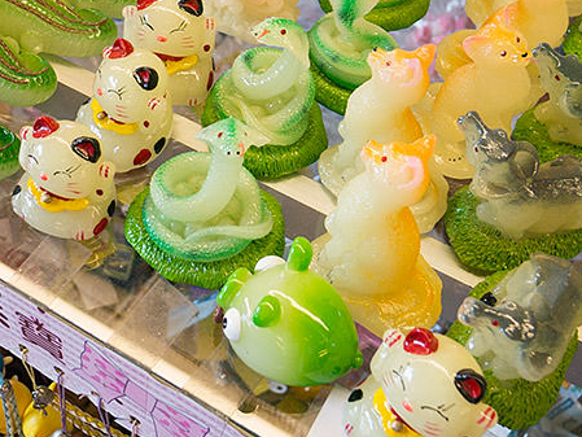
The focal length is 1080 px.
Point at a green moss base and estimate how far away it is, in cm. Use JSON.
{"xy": [201, 267], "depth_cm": 37.8}
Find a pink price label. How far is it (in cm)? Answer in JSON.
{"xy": [33, 332], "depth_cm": 38.4}
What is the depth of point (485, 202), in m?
0.387
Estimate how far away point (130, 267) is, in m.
0.385
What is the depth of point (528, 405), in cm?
35.0
